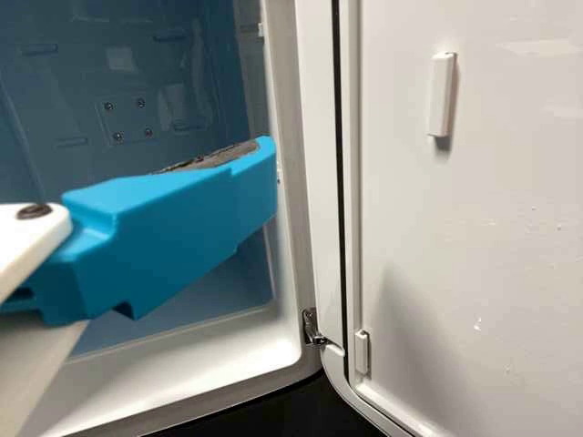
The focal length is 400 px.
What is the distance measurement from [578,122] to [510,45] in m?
0.037

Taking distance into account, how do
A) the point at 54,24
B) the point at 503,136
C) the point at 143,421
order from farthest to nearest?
the point at 54,24
the point at 143,421
the point at 503,136

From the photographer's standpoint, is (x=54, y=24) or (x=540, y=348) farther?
(x=54, y=24)

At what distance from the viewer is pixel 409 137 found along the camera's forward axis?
7.62 inches

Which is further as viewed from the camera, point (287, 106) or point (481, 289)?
point (287, 106)

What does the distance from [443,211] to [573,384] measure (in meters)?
0.092

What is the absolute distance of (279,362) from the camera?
1.080 ft

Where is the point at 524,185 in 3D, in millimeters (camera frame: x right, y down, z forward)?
(95, -14, 162)

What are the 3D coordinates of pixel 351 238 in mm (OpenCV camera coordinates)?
(39, 12, 243)

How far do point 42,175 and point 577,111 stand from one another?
17.22 inches

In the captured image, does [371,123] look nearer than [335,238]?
Yes

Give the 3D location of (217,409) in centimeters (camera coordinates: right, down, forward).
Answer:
(-5.7, 15.3, 32.2)

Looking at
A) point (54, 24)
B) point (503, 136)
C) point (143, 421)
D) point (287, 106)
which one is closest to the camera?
point (503, 136)

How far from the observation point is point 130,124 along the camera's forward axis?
41.4 centimetres

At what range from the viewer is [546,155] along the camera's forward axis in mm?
152

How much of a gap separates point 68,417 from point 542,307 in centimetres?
32.3

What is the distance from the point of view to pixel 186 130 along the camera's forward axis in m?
0.434

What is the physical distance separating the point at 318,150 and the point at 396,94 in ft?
0.200

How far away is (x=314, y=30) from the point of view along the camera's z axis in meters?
0.211

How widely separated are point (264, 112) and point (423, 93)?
0.402 ft

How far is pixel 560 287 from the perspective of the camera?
0.164 m

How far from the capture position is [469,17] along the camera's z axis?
156mm

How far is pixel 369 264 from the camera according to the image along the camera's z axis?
245 millimetres
